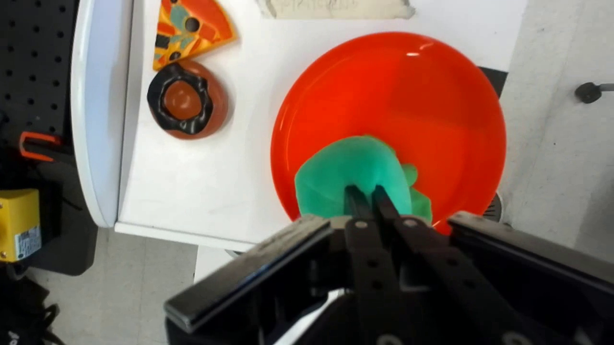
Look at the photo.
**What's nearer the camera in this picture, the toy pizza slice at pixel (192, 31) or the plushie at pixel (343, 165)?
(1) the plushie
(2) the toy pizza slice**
1

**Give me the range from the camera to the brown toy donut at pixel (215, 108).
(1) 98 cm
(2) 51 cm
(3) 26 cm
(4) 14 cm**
3

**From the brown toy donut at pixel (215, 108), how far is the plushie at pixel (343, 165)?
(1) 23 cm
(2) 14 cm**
2

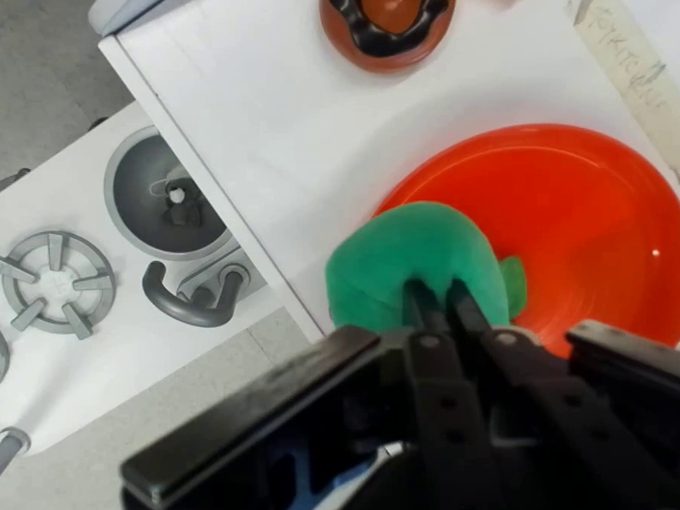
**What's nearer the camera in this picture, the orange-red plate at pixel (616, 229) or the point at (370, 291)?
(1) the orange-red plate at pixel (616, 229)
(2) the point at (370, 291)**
2

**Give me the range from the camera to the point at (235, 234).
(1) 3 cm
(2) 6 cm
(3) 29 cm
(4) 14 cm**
3

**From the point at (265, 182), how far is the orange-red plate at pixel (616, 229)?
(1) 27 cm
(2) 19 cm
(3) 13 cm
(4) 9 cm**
2

